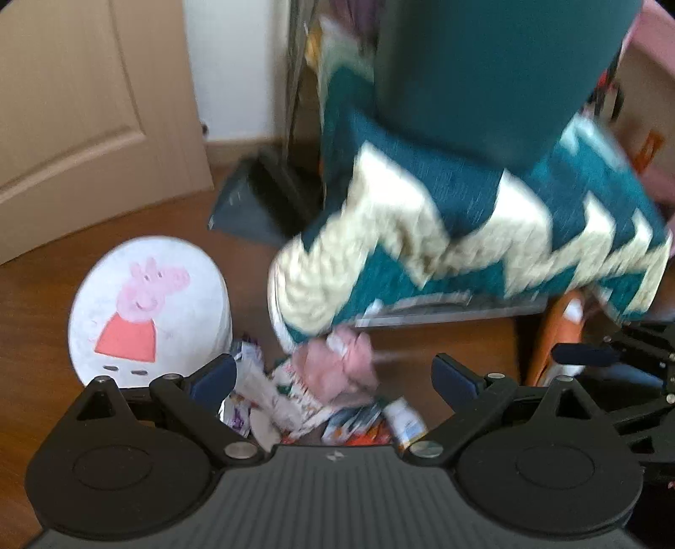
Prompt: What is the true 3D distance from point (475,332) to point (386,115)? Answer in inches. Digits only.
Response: 18.6

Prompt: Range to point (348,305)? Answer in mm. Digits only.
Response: 303

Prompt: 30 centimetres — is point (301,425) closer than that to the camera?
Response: Nope.

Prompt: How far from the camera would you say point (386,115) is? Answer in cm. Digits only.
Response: 25.5

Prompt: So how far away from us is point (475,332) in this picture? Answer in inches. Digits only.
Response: 22.8

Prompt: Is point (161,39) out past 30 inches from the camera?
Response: Nope.

